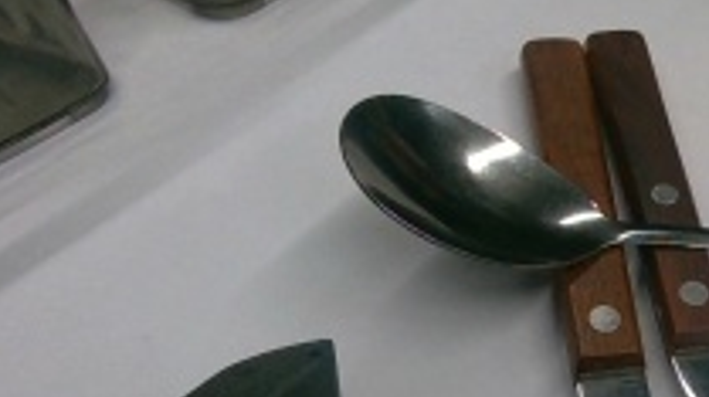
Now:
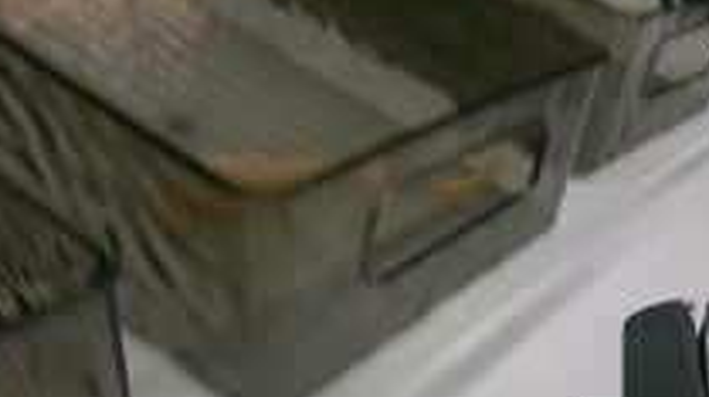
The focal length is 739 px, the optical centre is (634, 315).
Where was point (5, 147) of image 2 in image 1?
out of view
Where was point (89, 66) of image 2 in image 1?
out of view
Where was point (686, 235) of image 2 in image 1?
out of view
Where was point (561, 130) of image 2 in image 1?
out of view
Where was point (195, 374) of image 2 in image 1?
out of view
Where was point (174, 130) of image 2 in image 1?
out of view
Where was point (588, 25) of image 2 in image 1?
out of view
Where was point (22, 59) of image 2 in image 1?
out of view
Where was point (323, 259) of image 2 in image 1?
out of view
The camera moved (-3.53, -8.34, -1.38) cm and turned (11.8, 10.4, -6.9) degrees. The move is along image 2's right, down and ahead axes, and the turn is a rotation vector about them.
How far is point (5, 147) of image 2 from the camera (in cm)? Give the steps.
Match in image 1: out of view, so can't triangulate
Depth: about 18.9 cm
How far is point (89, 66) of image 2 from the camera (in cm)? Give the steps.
Match in image 1: out of view, so can't triangulate
Depth: about 28.9 cm
